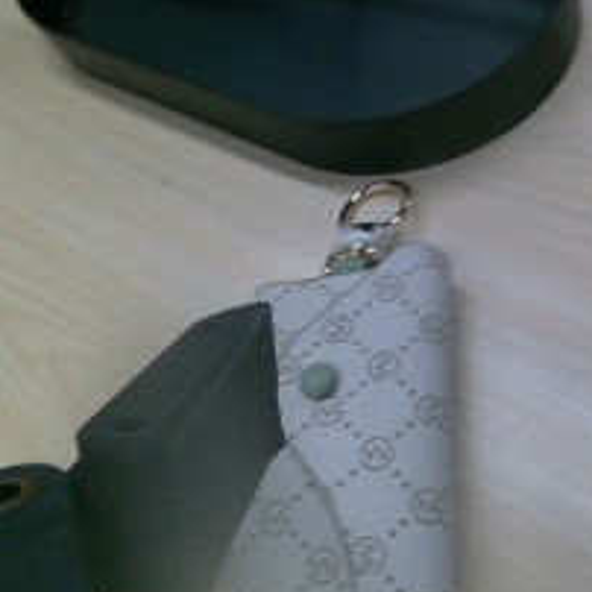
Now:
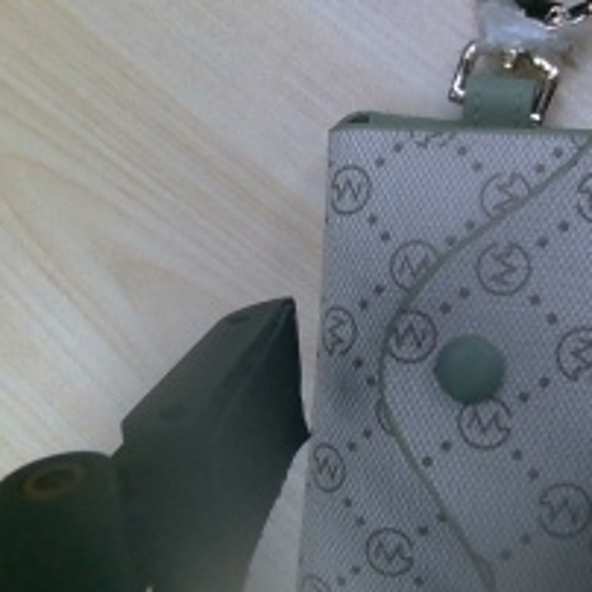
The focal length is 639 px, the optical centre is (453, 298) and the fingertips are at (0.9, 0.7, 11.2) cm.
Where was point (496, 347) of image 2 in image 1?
[333, 368]
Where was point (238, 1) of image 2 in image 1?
[212, 253]
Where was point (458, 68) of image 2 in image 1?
[328, 260]
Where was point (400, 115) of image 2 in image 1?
[295, 286]
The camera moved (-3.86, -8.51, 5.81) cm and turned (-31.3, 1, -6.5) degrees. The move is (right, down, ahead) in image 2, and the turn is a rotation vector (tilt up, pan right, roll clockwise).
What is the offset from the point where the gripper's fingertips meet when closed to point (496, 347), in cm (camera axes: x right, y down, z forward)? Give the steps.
In image 1: (333, 368)
Lens distortion: small
With the camera's turn undone = (333, 368) rotated by (31.3, -1, 6.5) degrees = (322, -18)
Parallax in y = -18 - 347 = -365 px
Pixels from centre = -18 - 298 = -316 px
Depth = (focal length × move down - pixels from centre × move ahead) / parallax = (639 × (-8.51) - (-316) × 5.81) / (-365) = (-5437.89 - (-1835.96)) / (-365) = -3601.93 / (-365) = 9.9 cm
Right of the camera = (x - centre x) × depth / focal length = (496 - 453) × 9.9 / 639 = 0.7 cm
Down from the camera = (y - centre y) × depth / focal length = (347 - 298) × 9.9 / 639 = 0.8 cm
Offset = (right, down, depth) - fingertips = (0.7, 0.8, 9.9) - (0.9, 0.7, 11.2) = (-0.2, 0.1, -1.3) cm
Would the fingertips close on that exact spot? yes
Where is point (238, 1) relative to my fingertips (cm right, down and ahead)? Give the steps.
In image 1: (212, 253)
Lens distortion: small
With the camera's turn undone = (212, 253) rotated by (31.3, -1, 6.5) degrees = (171, -195)
Parallax in y = -195 - 1 = -196 px
Pixels from centre = -195 - 298 = -493 px
Depth = (focal length × move down - pixels from centre × move ahead) / parallax = (639 × (-8.51) - (-493) × 5.81) / (-196) = (-5437.89 - (-2864.33)) / (-196) = -2573.56 / (-196) = 13.1 cm
Right of the camera = (x - centre x) × depth / focal length = (238 - 453) × 13.1 / 639 = -4.4 cm
Down from the camera = (y - centre y) × depth / focal length = (1 - 298) × 13.1 / 639 = -6.1 cm
Offset = (right, down, depth) - fingertips = (-4.4, -6.1, 13.1) - (0.9, 0.7, 11.2) = (-5.3, -6.8, 1.9) cm
Would the fingertips close on that exact spot? no
